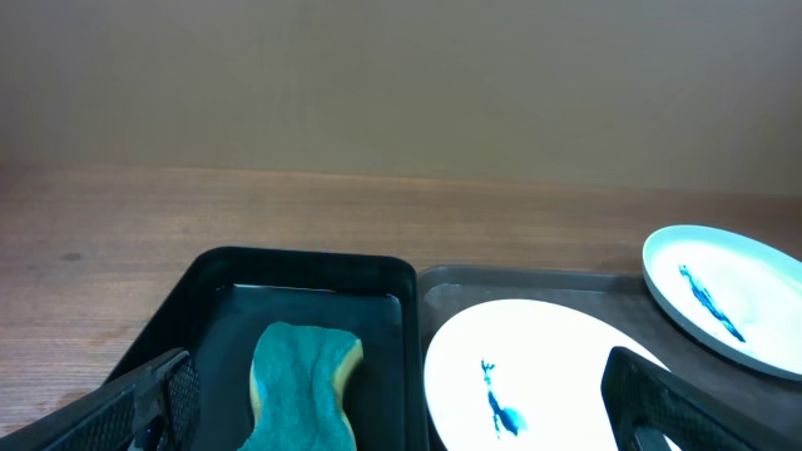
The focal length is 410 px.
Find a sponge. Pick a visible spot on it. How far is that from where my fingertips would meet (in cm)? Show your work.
Where the fingertips would meet: pixel (396, 370), depth ~ 9.5 cm
Sponge: pixel (307, 356), depth ~ 26.6 cm
Forward = object depth - fingertip depth = 26.6 - 9.5 = 17.1 cm
Right of the fingertips ~ -6.0 cm
Down from the fingertips ~ 5.1 cm
Straight-line distance = sqrt(forward**2 + right**2 + down**2) = sqrt(17.1**2 + (-6.0)**2 + 5.1**2) = 18.8 cm
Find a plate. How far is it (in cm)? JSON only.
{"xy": [722, 279], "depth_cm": 41.0}
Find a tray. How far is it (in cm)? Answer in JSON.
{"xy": [246, 288], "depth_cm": 36.3}
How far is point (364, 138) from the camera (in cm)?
58.3
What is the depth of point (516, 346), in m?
0.325
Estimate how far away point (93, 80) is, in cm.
51.4
